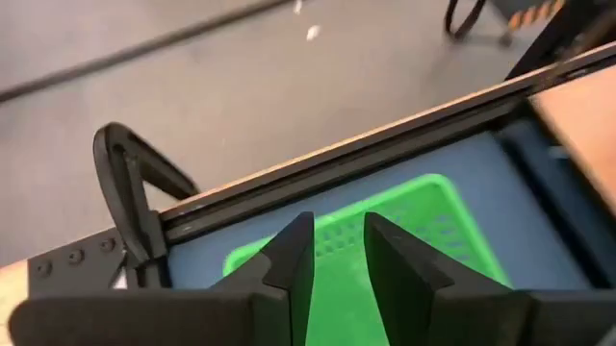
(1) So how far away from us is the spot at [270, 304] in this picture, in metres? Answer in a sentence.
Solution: The z-distance from the camera to the spot at [270, 304] is 0.048 m.
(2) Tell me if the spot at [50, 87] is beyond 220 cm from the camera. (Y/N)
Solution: N.
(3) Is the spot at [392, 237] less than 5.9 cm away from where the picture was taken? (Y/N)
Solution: N.
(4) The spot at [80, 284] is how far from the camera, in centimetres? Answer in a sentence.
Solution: The spot at [80, 284] sits 19.3 cm from the camera.
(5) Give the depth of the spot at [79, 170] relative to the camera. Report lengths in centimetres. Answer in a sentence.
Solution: In camera coordinates, the spot at [79, 170] has a depth of 92.0 cm.
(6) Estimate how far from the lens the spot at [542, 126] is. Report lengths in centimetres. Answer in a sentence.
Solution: The z-distance from the camera to the spot at [542, 126] is 17.6 cm.
